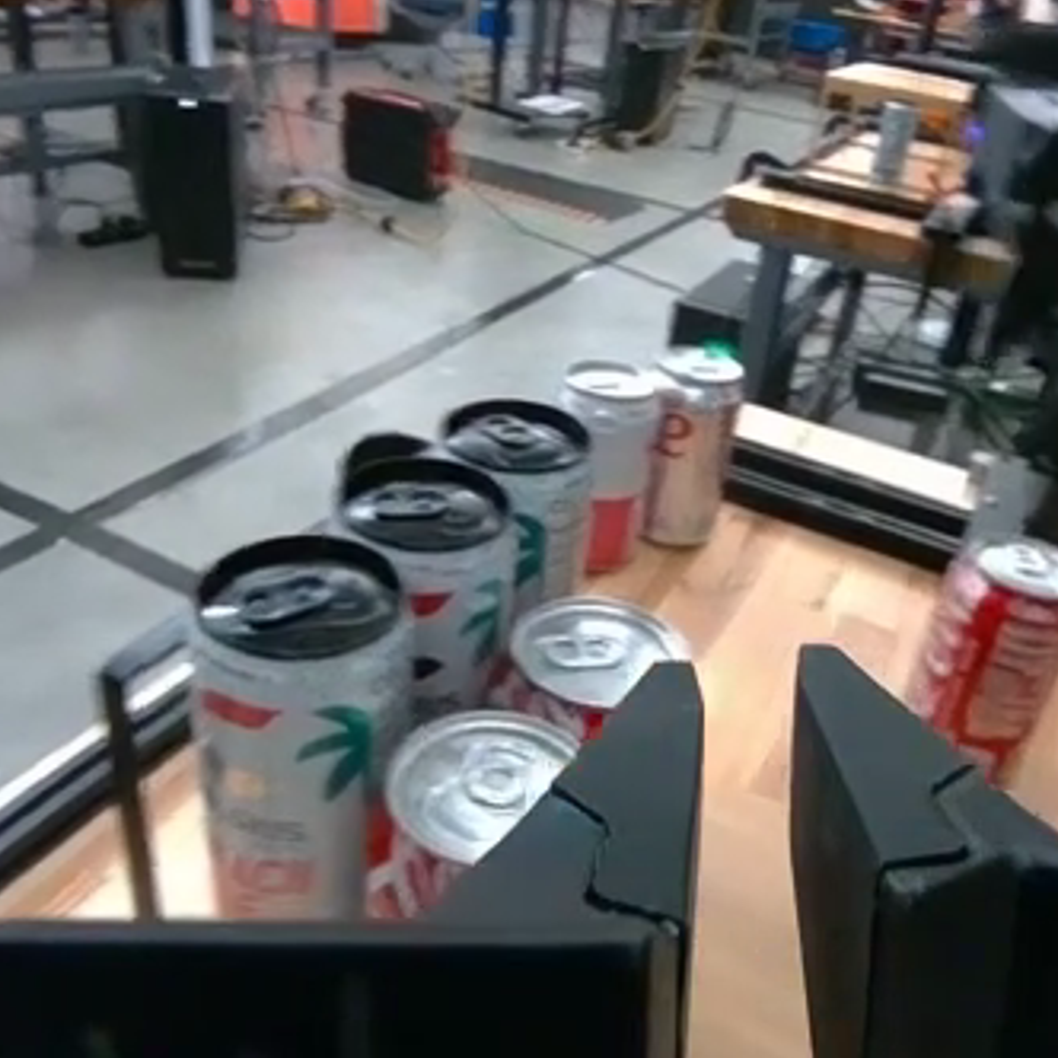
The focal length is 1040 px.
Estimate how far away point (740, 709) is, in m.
0.569
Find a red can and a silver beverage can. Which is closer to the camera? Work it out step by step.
Red can: at (1008, 619), depth ≈ 48.2 cm
Silver beverage can: at (699, 374), depth ≈ 65.0 cm
Depths: 48.2 < 65.0
Closer to the camera: red can
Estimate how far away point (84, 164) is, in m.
3.663
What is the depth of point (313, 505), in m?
2.256
